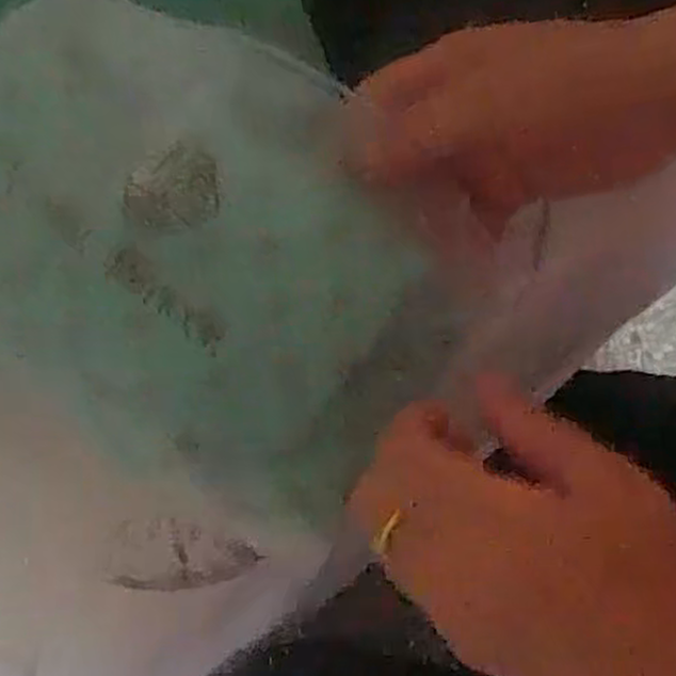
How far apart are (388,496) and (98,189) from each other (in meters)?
0.147

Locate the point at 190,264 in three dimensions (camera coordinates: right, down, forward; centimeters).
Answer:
(-5.1, -2.5, 28.7)

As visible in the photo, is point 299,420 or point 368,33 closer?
point 299,420

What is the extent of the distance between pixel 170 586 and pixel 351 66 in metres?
0.302

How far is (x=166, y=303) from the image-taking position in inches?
11.19

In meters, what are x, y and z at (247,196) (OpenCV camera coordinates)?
(-0.031, -0.049, 0.293)

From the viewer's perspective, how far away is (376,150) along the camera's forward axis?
293mm

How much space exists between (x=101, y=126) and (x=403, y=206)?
0.110 m

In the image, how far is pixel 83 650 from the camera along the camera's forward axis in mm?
308

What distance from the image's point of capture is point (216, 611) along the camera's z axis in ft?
1.052

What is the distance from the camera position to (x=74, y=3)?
33.8 centimetres

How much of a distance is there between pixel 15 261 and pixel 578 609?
0.217m

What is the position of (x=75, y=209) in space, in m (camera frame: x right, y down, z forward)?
(-0.091, -0.044, 0.292)

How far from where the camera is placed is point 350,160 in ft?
0.963

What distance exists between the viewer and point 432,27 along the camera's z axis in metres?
0.475

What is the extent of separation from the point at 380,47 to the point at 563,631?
34.7 cm

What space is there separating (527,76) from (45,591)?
0.257 meters

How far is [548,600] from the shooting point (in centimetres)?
23.7

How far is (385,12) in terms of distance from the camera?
470 millimetres
